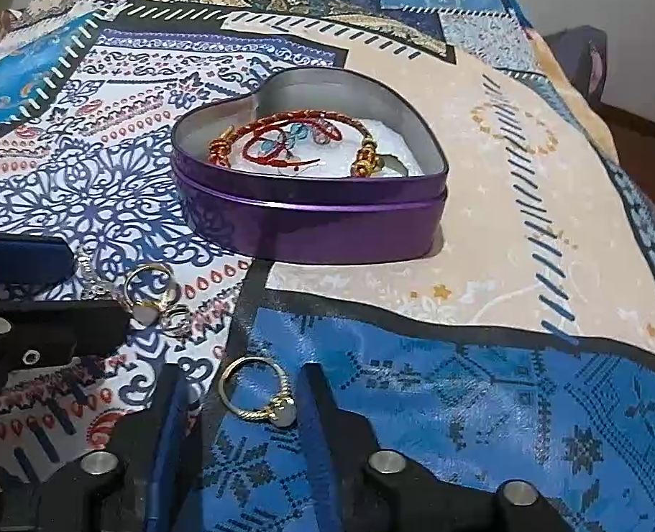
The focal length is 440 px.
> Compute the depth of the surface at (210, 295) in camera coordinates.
14.0 cm
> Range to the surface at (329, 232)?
14.4 cm
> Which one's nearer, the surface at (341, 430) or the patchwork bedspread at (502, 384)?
The surface at (341, 430)
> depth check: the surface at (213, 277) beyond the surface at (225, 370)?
Yes
